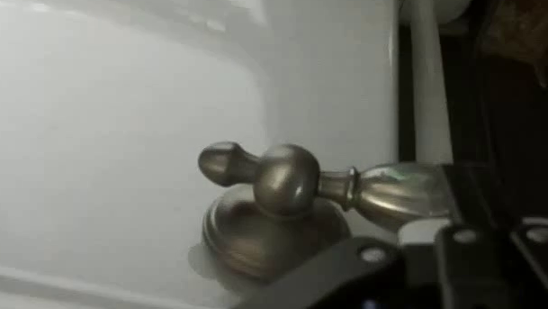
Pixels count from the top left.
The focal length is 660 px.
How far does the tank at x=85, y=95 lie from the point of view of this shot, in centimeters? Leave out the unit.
25.1

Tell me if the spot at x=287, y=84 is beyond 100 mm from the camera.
yes

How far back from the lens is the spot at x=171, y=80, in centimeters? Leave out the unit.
26.7

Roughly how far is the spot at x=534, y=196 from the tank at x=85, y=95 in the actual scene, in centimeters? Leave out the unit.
38.7

